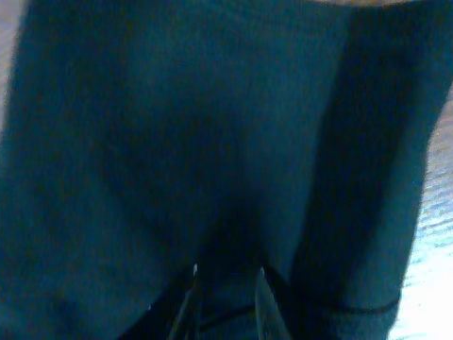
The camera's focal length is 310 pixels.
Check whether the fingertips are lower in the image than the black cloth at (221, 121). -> Yes.
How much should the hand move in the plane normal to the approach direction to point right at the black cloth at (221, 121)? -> Shift 0.002 metres to the left and 0.045 metres up.
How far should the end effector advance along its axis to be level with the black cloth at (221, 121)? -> 0.020 metres along the approach axis.
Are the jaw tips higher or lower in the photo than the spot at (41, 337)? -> In the photo, the jaw tips appear higher than the spot at (41, 337).
